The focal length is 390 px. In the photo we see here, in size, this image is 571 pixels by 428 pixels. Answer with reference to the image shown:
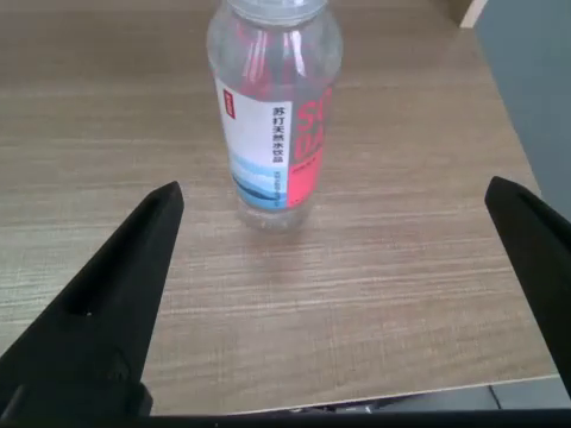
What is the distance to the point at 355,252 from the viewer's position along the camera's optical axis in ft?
0.95

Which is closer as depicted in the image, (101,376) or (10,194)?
(101,376)

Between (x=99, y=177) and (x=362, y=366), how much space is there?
237 mm

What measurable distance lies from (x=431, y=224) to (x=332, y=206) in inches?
3.11

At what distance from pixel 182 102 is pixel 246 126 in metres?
0.19

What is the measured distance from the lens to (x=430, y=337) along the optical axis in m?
0.27

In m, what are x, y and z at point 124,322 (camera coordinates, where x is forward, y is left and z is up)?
(0.081, 0.033, -0.022)

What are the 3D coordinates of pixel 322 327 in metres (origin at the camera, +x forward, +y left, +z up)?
(0.265, -0.026, -0.078)

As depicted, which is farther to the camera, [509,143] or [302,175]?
[509,143]

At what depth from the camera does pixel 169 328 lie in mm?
260

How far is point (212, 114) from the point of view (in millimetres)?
333

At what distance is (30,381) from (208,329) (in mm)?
204

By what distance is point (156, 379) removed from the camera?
247mm

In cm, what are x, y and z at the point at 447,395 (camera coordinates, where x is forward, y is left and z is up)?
(24.9, -10.7, -11.9)

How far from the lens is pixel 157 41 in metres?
0.37

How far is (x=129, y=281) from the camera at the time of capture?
8.4 cm

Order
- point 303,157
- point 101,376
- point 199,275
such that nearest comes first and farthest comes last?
point 101,376 < point 303,157 < point 199,275

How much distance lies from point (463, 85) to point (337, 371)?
287 millimetres

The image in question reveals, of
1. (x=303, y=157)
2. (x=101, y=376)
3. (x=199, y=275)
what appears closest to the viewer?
(x=101, y=376)

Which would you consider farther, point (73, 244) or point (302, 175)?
point (73, 244)

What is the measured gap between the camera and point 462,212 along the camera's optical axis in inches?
12.04

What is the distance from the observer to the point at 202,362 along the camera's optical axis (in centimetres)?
25.2

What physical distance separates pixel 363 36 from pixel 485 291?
26.6 centimetres
